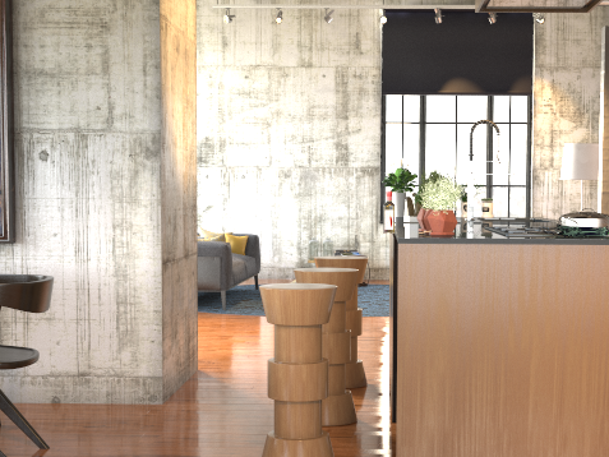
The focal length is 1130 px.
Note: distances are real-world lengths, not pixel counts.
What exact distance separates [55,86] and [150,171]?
2.79 feet

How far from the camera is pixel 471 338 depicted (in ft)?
16.4

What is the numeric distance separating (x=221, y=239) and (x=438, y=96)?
6.04 meters

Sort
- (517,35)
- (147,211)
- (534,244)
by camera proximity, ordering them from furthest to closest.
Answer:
1. (517,35)
2. (147,211)
3. (534,244)

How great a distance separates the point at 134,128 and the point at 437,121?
11.6 m

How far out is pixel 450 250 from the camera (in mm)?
4992

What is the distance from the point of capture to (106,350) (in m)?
7.78

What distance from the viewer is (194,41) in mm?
9106

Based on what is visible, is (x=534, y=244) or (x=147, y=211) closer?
(x=534, y=244)

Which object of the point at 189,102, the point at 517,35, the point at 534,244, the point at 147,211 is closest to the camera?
the point at 534,244

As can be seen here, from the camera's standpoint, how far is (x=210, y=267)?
13.9m

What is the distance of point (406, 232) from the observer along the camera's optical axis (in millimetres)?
5594

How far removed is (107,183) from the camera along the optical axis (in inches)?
305

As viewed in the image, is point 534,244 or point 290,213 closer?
point 534,244

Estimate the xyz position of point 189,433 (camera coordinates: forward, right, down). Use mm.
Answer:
(6827, -693, 1239)

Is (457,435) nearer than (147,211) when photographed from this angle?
Yes

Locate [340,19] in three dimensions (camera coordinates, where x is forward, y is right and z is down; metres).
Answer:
(18.71, 0.59, -3.42)

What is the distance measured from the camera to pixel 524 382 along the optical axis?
499 centimetres

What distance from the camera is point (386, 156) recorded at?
742 inches

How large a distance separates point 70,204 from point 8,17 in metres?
1.30

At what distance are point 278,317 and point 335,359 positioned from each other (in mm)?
1349

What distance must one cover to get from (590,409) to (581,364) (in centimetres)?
21

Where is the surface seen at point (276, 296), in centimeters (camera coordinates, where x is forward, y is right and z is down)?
(576, -14, 35)
